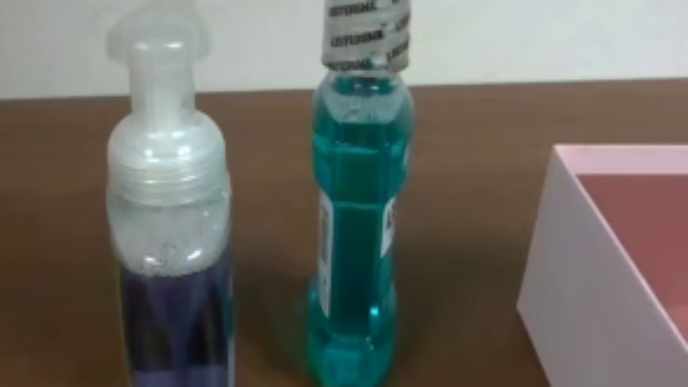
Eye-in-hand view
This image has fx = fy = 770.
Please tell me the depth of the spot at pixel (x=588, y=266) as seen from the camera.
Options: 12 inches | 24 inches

12 inches

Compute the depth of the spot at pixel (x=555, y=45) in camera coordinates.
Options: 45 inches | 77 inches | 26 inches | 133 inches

26 inches

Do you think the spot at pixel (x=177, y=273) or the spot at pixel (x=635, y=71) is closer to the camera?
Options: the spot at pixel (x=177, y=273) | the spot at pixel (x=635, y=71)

the spot at pixel (x=177, y=273)

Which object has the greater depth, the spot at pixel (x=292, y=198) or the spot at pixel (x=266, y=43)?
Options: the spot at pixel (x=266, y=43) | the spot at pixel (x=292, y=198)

the spot at pixel (x=266, y=43)

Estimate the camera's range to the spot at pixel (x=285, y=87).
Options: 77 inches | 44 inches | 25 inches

25 inches

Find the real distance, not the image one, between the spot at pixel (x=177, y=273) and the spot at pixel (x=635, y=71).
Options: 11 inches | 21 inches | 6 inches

21 inches

